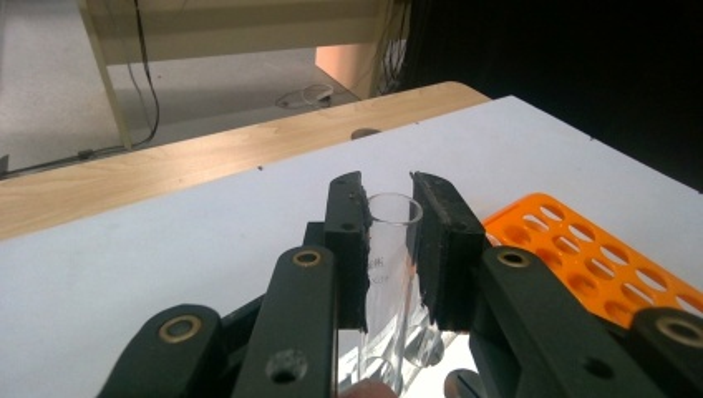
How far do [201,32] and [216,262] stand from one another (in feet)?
4.413

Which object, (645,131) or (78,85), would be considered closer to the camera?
(645,131)

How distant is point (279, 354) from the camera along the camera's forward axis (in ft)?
0.166

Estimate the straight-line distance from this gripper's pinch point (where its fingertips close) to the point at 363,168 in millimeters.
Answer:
237

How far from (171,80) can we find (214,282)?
1.997m

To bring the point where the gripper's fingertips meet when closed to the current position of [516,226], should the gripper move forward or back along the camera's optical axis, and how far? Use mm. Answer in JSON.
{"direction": "forward", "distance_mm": 123}

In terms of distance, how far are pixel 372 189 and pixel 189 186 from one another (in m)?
0.166

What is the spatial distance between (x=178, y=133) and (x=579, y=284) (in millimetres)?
1615

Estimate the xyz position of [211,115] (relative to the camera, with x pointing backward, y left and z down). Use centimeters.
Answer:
(-167.3, 64.4, -38.8)

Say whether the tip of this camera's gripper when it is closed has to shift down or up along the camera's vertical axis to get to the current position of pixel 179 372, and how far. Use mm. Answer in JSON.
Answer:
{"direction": "down", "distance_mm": 18}

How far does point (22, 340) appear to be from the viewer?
19.0cm

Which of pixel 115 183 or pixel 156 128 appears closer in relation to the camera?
pixel 115 183

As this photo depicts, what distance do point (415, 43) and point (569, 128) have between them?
99.7 centimetres

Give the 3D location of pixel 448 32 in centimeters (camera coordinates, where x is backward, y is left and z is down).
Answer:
(-129.0, -35.8, -59.9)

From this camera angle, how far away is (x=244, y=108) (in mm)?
1755

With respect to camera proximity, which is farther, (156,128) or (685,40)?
(156,128)

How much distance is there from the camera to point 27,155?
1.338 m

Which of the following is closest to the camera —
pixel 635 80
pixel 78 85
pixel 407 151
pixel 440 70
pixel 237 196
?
pixel 237 196

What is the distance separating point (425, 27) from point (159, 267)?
4.290ft

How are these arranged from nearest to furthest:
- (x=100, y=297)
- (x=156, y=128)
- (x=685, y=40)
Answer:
(x=100, y=297) → (x=685, y=40) → (x=156, y=128)

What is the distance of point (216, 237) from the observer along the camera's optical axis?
0.259 metres

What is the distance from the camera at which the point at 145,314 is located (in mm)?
209

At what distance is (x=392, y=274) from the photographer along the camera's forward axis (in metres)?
0.090

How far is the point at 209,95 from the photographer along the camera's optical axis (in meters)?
1.823

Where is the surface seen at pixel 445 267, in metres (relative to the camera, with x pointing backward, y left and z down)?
(-0.078, -0.021, 0.015)

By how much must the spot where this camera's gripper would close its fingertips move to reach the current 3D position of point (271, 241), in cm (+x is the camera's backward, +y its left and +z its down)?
(-15.1, 6.8, 2.5)

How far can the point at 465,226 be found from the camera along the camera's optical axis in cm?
7.7
